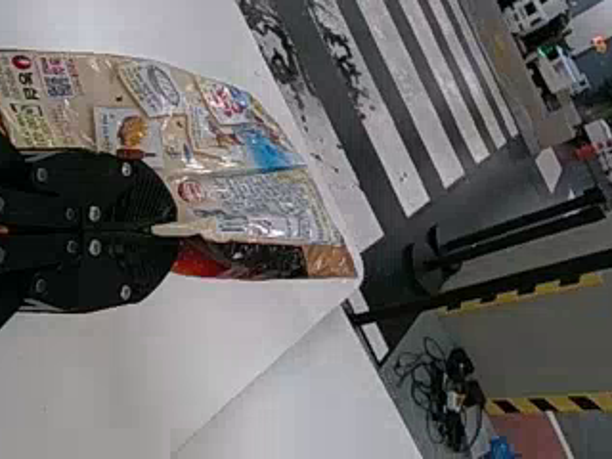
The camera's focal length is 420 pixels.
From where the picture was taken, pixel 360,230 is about 2.03 m away.
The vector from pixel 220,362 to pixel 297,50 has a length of 2.01 m.
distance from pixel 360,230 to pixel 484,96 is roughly 3.62 m
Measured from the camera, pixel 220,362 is 0.39 m away.
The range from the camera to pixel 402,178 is 2.53 m.
